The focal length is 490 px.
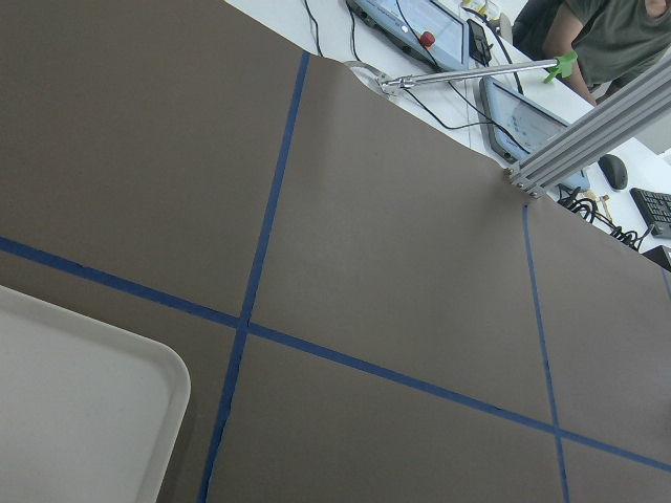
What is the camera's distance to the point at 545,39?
5.590 feet

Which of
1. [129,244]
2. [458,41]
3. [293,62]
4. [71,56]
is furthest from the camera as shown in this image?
[458,41]

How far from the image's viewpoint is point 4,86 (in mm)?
398

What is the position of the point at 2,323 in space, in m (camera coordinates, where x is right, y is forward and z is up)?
(-0.222, 0.323, -0.046)

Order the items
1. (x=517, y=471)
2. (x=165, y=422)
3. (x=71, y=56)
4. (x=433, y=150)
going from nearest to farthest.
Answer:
(x=165, y=422) → (x=71, y=56) → (x=517, y=471) → (x=433, y=150)

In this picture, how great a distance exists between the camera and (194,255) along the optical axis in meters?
0.423

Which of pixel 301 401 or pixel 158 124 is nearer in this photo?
pixel 301 401

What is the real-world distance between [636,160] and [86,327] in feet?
5.209

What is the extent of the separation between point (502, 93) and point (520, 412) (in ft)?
2.556

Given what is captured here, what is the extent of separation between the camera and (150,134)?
0.453 meters

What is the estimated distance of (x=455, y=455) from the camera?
0.478 metres

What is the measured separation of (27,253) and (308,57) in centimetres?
42.8

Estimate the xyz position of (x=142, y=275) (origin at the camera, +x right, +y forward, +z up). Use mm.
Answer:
(-155, 390, -17)

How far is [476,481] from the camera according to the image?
47.7cm

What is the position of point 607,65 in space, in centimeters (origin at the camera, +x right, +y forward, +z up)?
(96.6, 172.9, 67.3)

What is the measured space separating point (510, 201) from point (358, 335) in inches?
15.65

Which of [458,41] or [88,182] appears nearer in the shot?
[88,182]

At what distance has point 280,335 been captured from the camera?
43.3 cm

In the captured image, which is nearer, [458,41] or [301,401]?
[301,401]

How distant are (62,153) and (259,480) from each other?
12.02 inches

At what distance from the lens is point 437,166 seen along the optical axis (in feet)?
2.249

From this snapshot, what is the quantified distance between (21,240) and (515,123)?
982 millimetres

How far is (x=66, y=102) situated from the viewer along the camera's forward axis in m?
0.422
